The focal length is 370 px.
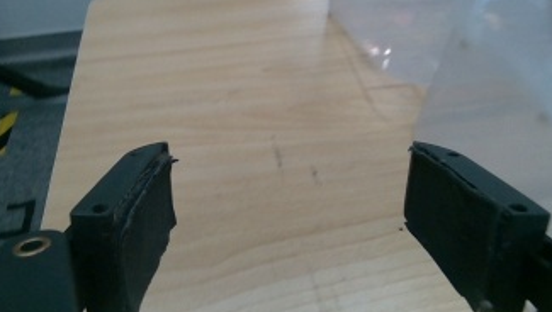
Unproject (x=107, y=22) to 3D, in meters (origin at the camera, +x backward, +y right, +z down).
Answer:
(-0.360, -0.171, -0.136)

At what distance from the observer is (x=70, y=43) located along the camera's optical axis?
1267mm

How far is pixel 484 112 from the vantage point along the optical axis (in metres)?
0.198

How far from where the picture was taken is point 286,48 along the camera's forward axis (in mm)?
338

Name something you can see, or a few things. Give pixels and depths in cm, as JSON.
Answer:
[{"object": "box wall", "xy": [503, 36], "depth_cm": 17.9}]

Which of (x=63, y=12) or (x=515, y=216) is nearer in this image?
(x=515, y=216)

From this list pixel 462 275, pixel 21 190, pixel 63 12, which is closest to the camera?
pixel 462 275

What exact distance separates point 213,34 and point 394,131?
0.636 ft

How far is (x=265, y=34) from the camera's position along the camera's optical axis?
35.3 centimetres

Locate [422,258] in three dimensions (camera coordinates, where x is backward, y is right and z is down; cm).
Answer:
(-20.6, 7.9, 5.5)

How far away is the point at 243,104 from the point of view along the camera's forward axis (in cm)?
28.4

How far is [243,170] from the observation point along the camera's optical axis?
24.0 centimetres

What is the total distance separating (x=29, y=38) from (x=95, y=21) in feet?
3.738

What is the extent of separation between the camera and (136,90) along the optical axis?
0.290 metres

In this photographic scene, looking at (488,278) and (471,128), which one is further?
(471,128)

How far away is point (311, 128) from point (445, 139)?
0.087 m

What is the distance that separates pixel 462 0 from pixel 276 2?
23.7 centimetres

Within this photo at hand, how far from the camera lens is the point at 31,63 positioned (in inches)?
48.25
